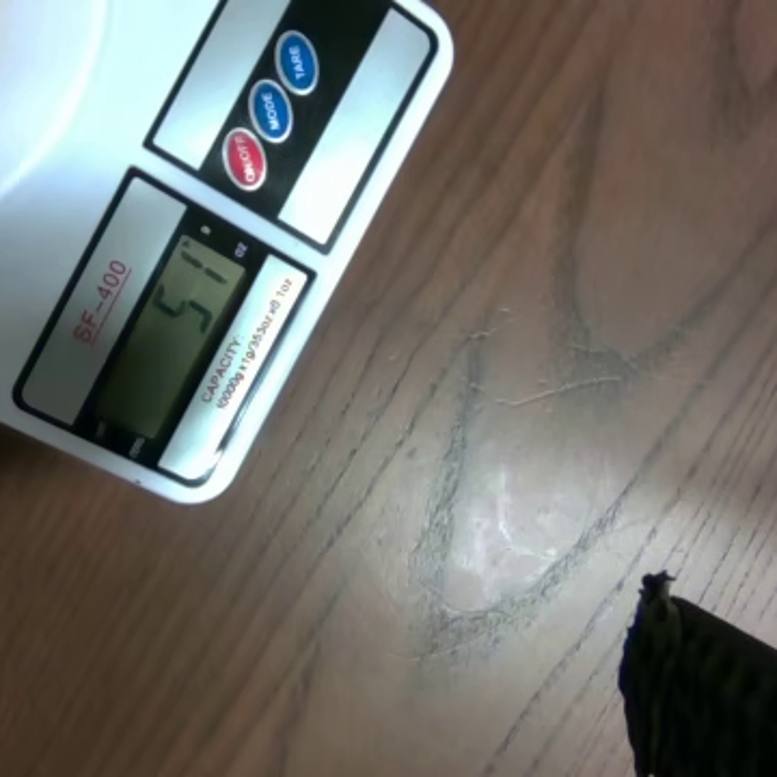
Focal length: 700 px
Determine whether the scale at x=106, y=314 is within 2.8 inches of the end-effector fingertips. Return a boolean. False
